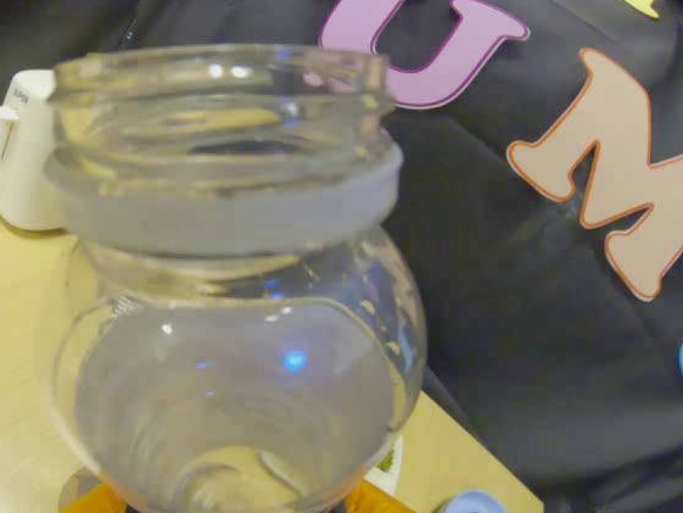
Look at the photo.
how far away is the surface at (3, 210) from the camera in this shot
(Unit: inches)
about 11.2 inches

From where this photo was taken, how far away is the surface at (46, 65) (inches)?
about 23.4 inches

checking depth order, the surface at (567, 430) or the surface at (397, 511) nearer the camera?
the surface at (397, 511)

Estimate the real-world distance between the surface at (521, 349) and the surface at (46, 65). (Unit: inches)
about 43.0 inches

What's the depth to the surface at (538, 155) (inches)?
about 20.4 inches

